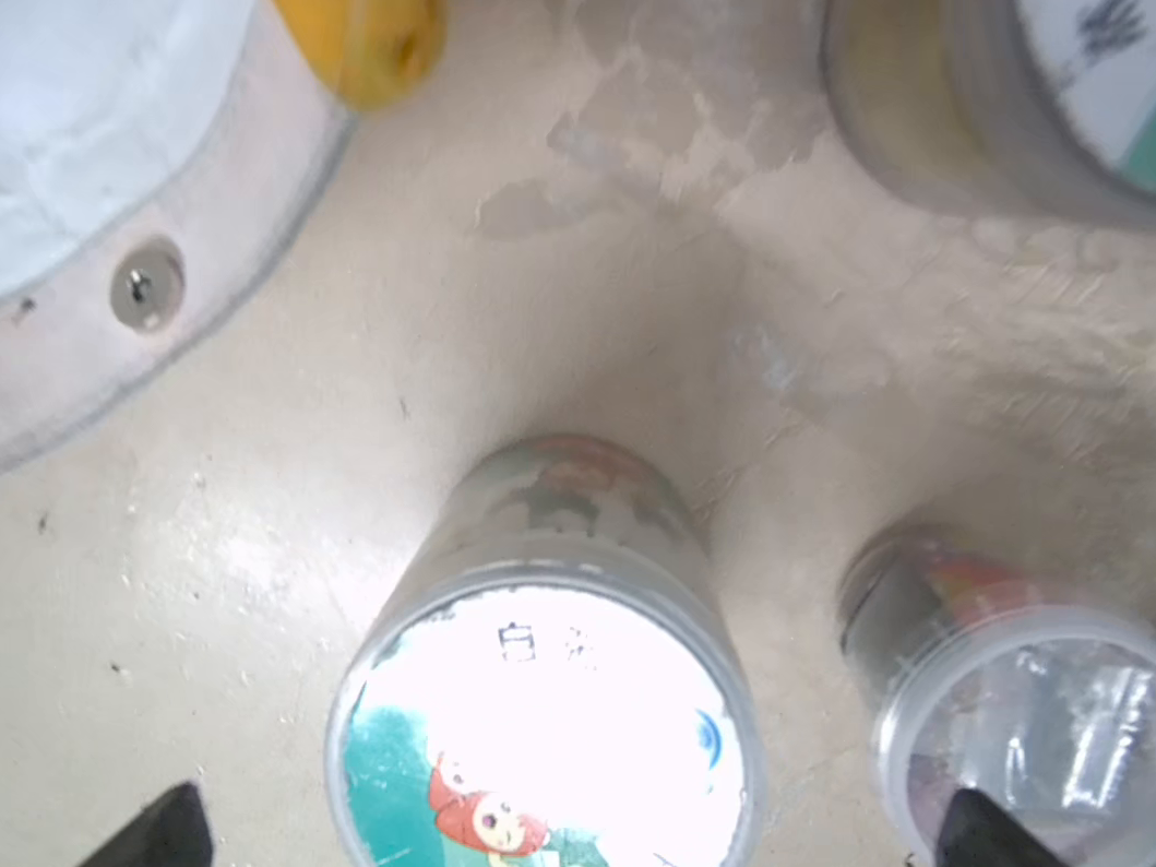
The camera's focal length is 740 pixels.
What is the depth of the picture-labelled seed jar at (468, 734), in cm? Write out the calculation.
Real size ≈ 8.0 cm
Endpoints: (327, 781), (731, 650)
Size in pixels = √((731 − 327)² + (781 − 650)²) = 425 px
Distance = focal length × real size ÷ size in pixels = 740 × 8.0 ÷ 425 = 13.9 cm
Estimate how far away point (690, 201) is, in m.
0.195
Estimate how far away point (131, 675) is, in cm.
23.7
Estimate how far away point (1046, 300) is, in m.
0.198
